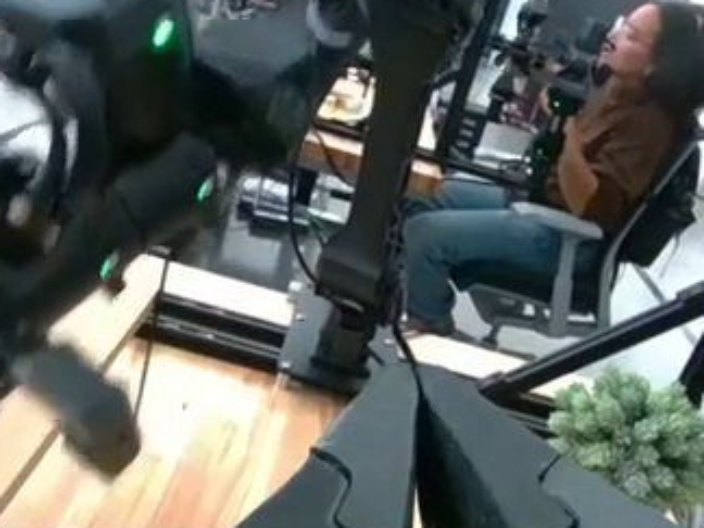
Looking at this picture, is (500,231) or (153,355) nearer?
(153,355)

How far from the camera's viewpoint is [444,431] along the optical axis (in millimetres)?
81

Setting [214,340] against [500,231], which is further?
[500,231]

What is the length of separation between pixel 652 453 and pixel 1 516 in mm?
503

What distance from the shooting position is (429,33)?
0.491 metres

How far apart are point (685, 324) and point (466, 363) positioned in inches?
10.02

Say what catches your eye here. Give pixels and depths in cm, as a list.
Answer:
- seated person [616, 140]: 179.2 cm

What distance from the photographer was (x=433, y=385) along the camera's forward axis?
0.311ft

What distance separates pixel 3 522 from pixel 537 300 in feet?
5.691

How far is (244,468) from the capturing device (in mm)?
594

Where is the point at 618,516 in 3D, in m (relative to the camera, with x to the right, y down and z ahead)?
(0.023, 0.022, 0.061)

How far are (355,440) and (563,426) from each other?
0.588 m

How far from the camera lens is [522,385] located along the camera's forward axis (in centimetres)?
71.7

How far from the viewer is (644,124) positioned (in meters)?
1.759

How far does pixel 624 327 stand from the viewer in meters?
0.693

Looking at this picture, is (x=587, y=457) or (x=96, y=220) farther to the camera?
(x=587, y=457)

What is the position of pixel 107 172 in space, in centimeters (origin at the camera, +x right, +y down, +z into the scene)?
(-10.3, -3.8, 29.7)

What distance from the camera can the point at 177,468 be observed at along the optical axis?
57.4 cm
